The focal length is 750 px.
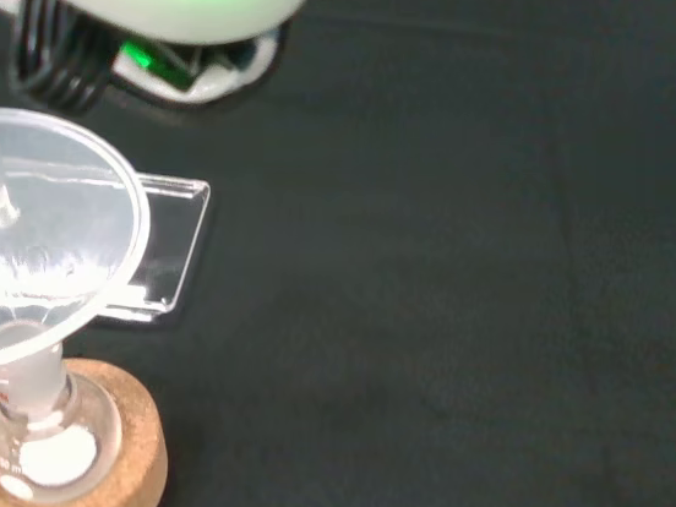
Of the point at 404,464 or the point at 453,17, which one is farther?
the point at 453,17

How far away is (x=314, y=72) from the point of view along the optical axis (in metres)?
0.54

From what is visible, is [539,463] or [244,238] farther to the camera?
[244,238]

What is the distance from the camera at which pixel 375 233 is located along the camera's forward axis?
42.6 cm

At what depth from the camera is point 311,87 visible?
523mm

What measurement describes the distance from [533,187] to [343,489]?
231 millimetres

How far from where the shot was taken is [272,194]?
0.44 meters

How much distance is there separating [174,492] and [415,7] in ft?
1.43

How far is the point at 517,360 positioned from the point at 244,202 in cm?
17.9

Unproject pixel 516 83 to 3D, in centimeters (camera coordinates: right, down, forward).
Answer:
(12.6, -12.0, 53.4)

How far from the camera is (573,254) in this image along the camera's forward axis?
1.391ft

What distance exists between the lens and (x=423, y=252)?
1.371 ft

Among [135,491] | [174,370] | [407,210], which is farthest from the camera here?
[407,210]

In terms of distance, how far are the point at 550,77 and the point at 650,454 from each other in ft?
0.98

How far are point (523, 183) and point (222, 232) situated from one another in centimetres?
18.7

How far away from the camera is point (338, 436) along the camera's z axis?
1.108ft

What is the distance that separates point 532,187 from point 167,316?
232 millimetres

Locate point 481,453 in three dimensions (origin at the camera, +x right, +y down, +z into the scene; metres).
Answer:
(0.065, 0.090, 0.336)

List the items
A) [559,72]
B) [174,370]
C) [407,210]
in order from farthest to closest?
[559,72]
[407,210]
[174,370]

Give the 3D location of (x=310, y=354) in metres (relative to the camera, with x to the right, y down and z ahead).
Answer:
(-0.014, 0.050, 0.367)

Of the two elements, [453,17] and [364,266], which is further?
[453,17]

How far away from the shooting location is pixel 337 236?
0.42 m

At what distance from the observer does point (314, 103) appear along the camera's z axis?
0.51m
